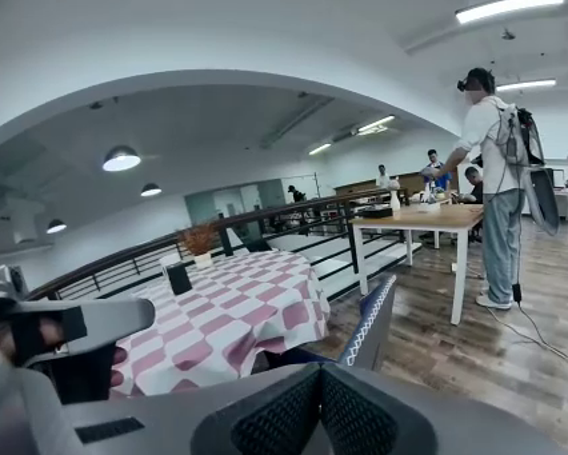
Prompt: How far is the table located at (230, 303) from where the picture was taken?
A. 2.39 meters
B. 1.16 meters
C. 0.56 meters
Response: C

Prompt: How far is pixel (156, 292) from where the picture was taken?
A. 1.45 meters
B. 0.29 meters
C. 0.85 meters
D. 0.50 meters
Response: C

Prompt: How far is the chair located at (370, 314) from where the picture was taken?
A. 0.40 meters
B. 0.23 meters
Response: B

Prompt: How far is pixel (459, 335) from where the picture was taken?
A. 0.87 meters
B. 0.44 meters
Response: A

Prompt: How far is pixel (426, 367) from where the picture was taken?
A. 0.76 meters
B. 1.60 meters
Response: A

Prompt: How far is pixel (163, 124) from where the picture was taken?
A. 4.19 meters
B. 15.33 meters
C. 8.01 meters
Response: A

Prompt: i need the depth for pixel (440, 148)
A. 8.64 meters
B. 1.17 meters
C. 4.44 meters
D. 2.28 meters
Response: C

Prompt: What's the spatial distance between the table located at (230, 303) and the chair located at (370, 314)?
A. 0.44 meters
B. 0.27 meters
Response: A

